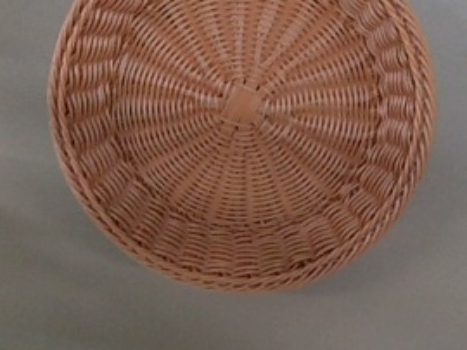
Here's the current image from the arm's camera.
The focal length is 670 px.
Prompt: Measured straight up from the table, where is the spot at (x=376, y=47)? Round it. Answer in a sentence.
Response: The spot at (x=376, y=47) is 2 cm above the table.

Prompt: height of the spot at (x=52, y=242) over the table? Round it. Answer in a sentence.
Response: Measured up from the table, the spot at (x=52, y=242) is at 0 cm.

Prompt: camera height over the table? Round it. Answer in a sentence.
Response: The camera is 56 cm above the table.

